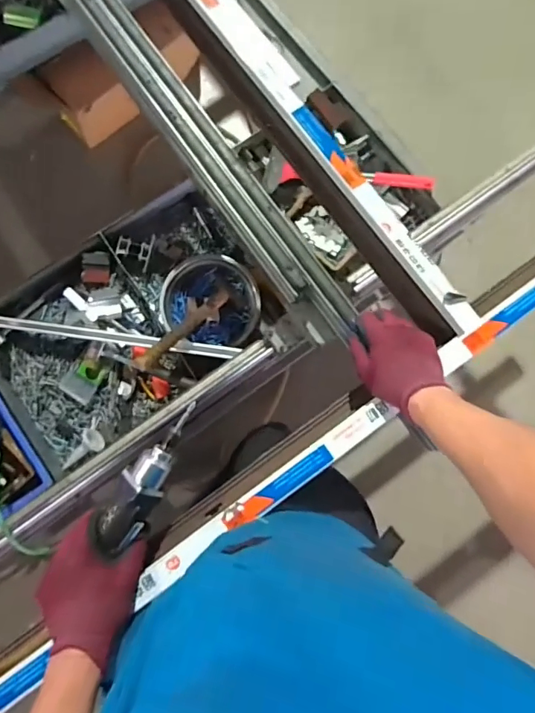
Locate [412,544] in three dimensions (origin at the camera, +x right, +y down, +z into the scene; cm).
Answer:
(38.9, 50.3, 141.1)

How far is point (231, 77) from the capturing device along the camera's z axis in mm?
754

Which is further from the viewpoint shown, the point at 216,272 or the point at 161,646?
the point at 216,272

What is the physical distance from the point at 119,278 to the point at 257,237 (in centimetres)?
43.5

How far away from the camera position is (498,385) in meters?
1.522

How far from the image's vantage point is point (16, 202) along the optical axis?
165.7cm

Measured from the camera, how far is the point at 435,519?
139.3cm

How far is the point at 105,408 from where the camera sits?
998 mm

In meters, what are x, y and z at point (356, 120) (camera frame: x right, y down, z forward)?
(0.202, -0.542, 1.061)

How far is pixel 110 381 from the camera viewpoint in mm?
1003

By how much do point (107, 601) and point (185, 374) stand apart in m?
0.476

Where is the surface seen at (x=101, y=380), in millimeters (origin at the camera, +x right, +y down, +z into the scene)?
(-352, 47, 1002)

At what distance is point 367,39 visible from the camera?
1.224 meters

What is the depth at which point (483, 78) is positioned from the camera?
4.111ft

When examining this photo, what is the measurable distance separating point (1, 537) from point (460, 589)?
1167 mm

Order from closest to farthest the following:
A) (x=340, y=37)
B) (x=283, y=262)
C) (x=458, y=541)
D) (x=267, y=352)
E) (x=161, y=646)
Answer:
1. (x=161, y=646)
2. (x=283, y=262)
3. (x=267, y=352)
4. (x=340, y=37)
5. (x=458, y=541)

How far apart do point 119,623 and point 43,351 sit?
2.030ft

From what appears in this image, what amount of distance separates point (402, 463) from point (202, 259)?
2.775 ft

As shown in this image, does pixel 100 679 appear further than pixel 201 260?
No

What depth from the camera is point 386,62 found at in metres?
1.251

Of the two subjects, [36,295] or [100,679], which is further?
[36,295]

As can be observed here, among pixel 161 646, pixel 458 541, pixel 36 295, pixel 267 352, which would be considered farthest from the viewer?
pixel 458 541

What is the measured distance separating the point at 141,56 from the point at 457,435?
75.0 cm
